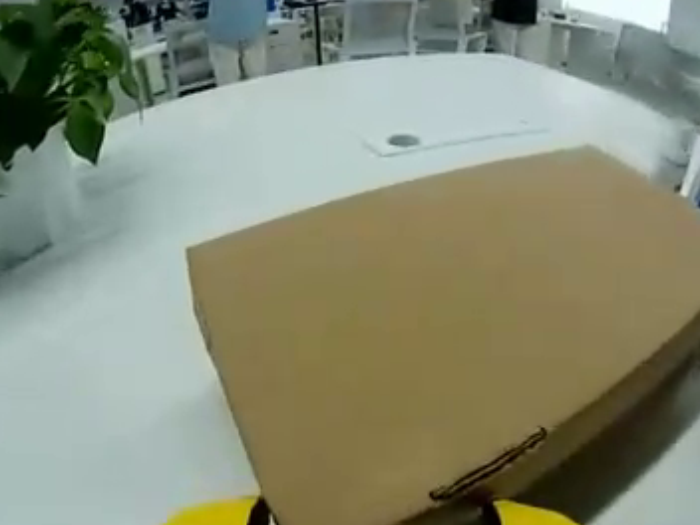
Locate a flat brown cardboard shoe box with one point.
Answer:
[458,337]

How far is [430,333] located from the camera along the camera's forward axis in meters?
0.138

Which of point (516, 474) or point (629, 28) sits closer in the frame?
point (516, 474)

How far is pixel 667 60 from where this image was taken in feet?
8.169

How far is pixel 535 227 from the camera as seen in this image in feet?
0.601

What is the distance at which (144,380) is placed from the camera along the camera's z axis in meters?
0.248

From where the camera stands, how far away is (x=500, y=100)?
0.680 meters

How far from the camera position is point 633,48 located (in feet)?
9.519

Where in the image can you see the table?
[20, 390]

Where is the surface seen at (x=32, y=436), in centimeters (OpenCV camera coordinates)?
(-22.4, 11.1, 21.0)

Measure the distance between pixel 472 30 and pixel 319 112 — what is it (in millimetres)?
2872

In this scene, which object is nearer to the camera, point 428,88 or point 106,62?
point 106,62

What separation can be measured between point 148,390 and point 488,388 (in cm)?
21.7

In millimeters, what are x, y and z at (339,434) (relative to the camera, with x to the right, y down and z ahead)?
(-3, 48, 111)

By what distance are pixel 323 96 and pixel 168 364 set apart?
0.599m

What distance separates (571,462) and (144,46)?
530.9 cm

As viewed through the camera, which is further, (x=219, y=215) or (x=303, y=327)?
(x=219, y=215)

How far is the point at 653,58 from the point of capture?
260.1 cm

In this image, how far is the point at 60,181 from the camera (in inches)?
15.66
